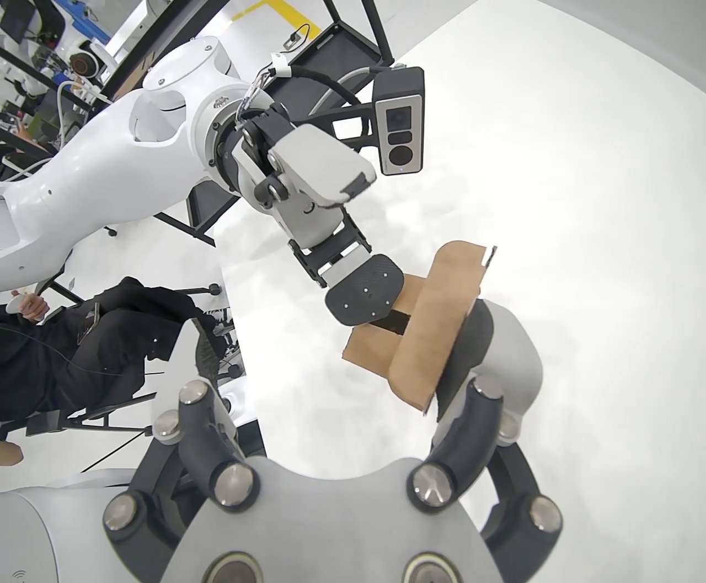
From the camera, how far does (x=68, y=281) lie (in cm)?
190.4

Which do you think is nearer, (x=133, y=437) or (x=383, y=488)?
(x=383, y=488)

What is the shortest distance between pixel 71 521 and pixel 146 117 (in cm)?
46.6

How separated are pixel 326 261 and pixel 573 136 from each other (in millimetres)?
302

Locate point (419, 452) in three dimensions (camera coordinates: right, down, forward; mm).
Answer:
(71, 157, 252)

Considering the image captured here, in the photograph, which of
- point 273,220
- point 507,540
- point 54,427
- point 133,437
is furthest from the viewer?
point 133,437

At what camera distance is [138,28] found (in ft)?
6.907

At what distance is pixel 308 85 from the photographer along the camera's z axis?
2.741 feet

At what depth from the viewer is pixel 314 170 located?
9.8 cm

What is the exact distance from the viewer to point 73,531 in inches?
11.04

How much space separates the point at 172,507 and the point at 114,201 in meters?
0.283

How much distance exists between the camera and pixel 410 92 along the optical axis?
167 millimetres

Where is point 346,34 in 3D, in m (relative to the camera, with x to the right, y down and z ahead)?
(0.006, -0.829, 0.813)

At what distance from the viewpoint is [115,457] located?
4.078 feet

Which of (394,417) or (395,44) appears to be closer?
(394,417)

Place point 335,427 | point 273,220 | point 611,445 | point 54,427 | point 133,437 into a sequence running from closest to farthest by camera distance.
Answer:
1. point 611,445
2. point 335,427
3. point 273,220
4. point 54,427
5. point 133,437

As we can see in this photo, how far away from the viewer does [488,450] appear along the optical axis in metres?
0.065

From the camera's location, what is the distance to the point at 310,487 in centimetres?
6.1

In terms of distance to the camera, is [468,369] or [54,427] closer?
[468,369]

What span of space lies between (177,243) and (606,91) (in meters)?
1.809

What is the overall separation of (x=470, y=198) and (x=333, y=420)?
295mm

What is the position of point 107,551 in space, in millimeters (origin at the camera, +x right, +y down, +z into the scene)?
(-296, 328, 296)

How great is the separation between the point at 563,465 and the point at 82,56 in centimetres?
261.0
